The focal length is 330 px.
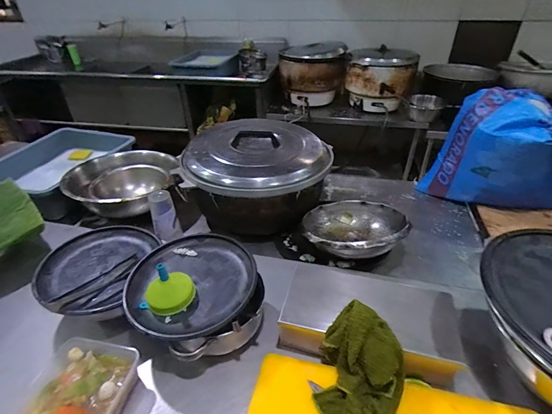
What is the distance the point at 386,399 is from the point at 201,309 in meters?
0.344

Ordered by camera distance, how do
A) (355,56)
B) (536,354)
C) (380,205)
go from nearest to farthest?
(536,354) < (380,205) < (355,56)

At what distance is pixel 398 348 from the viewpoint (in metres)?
0.533

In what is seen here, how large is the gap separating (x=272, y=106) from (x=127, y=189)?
1.874m

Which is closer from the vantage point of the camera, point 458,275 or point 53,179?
point 458,275

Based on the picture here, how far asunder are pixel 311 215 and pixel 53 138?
3.603ft

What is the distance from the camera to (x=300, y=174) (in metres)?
0.962

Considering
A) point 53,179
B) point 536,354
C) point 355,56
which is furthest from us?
point 355,56

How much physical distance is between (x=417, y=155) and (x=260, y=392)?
2.585 meters

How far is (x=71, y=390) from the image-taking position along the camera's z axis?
530 mm

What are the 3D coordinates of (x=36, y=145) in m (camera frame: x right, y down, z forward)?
(-0.936, -0.241, 1.286)

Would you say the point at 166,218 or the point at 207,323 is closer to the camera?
the point at 207,323

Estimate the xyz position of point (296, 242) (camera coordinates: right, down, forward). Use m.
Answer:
(0.064, 0.110, 1.016)

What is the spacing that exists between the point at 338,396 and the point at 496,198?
3.123 ft

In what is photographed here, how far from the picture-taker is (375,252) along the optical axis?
835 millimetres

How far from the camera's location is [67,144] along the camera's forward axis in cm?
142.7

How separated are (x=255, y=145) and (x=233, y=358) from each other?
27.12 inches

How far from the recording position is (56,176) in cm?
129.3

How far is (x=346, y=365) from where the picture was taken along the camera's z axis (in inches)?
21.47

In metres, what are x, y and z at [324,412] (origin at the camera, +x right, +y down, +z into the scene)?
(0.076, 0.321, 0.514)

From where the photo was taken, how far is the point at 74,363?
57.9 cm

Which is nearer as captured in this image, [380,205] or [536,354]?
[536,354]

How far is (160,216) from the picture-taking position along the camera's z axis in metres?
0.930
